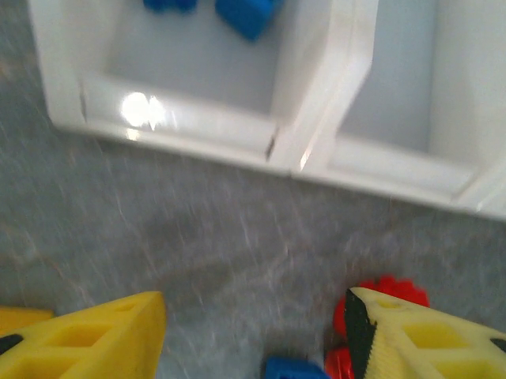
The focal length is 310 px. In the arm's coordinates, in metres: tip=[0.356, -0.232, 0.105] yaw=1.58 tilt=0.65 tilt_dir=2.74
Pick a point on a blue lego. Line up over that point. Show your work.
Blue lego: pixel (248, 16)
Going straight down, the gripper lands at: (209, 270)
Offset right in the image: about 0.018 m
Offset up in the image: about 0.147 m
Image right, in the arm's axes = (cos(yaw), sin(yaw)) = (cos(1.58), sin(1.58)) = (-0.009, 1.000)
Image up, in the arm's axes = (-sin(yaw), cos(yaw)) = (-1.000, -0.009)
Move = offset right * image right + offset up * image up = 0.018 * (-0.009, 1.000) + 0.147 * (-1.000, -0.009) = (-0.147, 0.017) m
New position = tip + move = (0.356, -0.232) + (-0.147, 0.017) = (0.209, -0.215) m
Distance to move = sqrt((-0.147)^2 + 0.017^2) = 0.148 m
Already lined up (within 0.02 m)? 0.148 >= 0.02, so no
